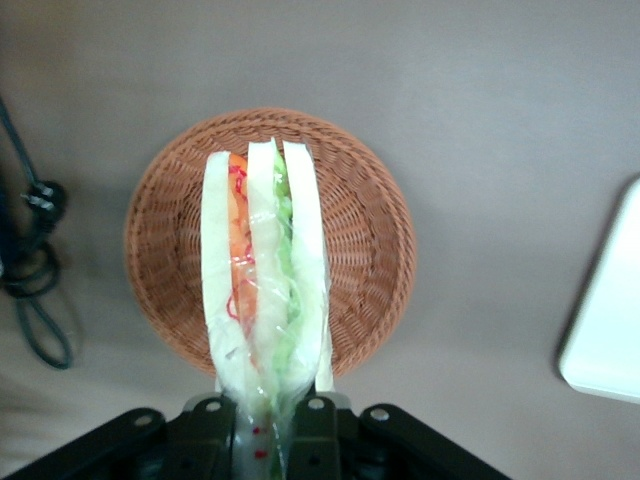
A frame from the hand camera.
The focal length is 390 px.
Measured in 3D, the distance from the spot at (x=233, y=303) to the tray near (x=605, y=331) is 50 centimetres.
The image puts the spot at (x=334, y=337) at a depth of 44 centimetres.
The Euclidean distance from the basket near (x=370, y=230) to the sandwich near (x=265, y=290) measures 30 centimetres.
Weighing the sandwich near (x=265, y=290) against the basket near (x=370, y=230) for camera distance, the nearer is the sandwich.
